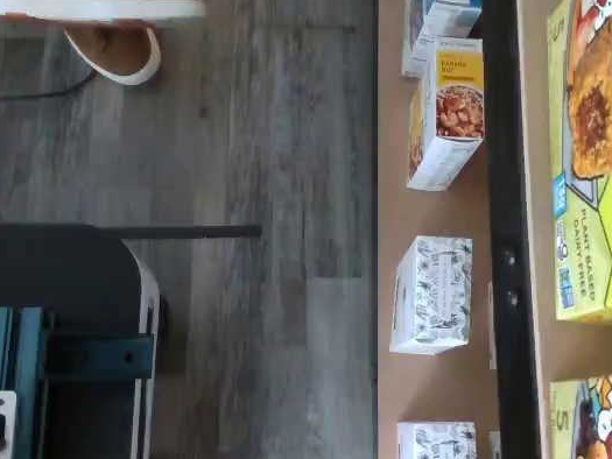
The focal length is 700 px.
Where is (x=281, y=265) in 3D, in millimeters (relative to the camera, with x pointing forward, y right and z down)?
(1056, -37, 53)

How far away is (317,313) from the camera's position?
40.87 inches

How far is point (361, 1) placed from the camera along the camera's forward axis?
1165 millimetres

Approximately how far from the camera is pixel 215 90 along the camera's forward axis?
112.1cm

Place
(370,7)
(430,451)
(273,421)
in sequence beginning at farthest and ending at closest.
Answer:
1. (370,7)
2. (273,421)
3. (430,451)

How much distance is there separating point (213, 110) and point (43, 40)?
0.975 ft

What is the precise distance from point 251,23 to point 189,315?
18.85 inches

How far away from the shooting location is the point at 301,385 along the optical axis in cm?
101.5

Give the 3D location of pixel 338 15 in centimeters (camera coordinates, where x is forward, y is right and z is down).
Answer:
(115.6, 5.4, -35.0)

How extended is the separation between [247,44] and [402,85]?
10.36 inches

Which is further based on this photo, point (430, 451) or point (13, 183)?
point (13, 183)

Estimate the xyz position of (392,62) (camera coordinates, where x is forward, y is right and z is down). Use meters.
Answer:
(1.086, 0.134, -0.259)

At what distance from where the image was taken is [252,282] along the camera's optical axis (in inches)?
41.40

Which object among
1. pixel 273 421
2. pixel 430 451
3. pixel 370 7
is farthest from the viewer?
pixel 370 7

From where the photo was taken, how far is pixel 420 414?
37.09 inches

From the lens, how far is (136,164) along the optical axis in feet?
3.595

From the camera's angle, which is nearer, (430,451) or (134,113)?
(430,451)

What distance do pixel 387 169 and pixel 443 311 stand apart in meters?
0.288

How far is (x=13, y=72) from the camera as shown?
113.2 cm

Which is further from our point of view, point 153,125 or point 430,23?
point 153,125

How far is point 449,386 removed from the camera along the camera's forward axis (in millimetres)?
952

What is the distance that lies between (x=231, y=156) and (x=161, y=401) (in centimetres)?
37.8

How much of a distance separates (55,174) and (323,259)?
0.430m
